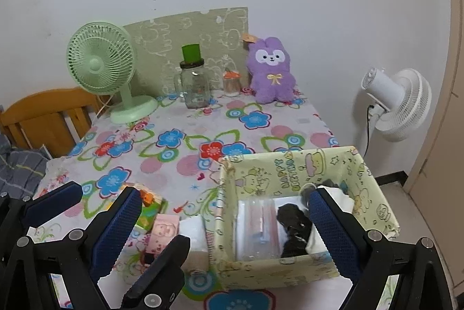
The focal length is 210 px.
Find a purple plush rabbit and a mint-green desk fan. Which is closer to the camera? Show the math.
Purple plush rabbit: at (271, 73), depth ≈ 59.6 cm
Mint-green desk fan: at (105, 69), depth ≈ 48.0 cm
Comparison: 48.0 < 59.6
Answer: mint-green desk fan
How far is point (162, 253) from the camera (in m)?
0.087
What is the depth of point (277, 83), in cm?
59.4
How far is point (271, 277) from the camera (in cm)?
16.8
